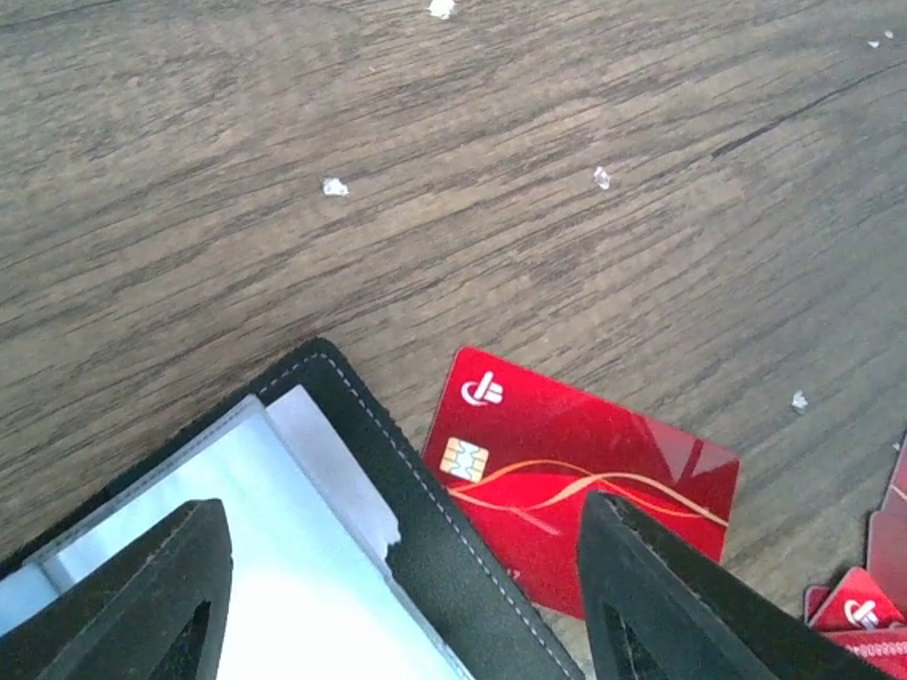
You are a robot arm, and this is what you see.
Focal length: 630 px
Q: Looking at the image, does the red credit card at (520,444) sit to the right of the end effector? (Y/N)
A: Y
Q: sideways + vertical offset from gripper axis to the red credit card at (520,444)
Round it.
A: right 1 inch, down 1 inch
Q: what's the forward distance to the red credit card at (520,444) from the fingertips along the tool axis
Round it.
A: 2 inches
